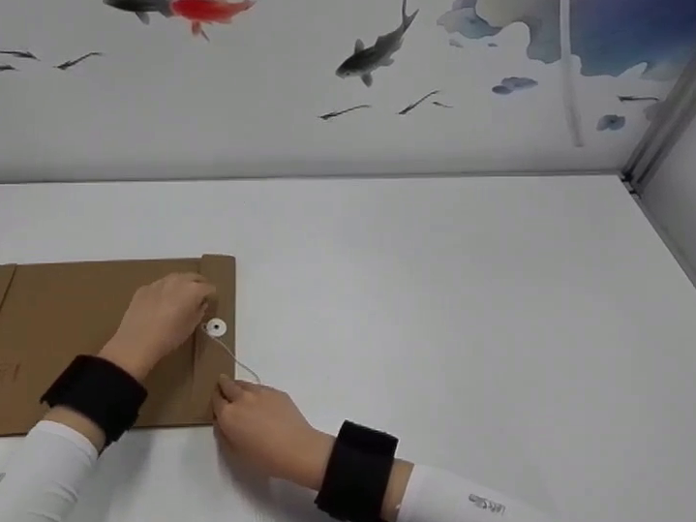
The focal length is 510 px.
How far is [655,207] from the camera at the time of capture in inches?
36.34

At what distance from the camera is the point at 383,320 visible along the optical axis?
26.11 inches

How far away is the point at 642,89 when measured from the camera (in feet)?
2.732

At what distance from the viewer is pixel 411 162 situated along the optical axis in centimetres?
87.9

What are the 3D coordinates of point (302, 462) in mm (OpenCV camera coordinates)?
(-39, 172, 442)

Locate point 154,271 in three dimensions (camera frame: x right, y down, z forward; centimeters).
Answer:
(-26.0, 1.3, 66.8)

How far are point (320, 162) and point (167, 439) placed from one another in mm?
492

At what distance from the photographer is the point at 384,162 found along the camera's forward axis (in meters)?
0.867

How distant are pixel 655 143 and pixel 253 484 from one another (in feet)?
2.686

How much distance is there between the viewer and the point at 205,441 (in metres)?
0.542

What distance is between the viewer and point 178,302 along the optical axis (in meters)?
0.521

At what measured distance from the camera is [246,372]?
0.599 meters

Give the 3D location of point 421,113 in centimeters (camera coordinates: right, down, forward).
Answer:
(11.4, -23.2, 82.1)

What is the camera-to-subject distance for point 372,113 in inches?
31.77
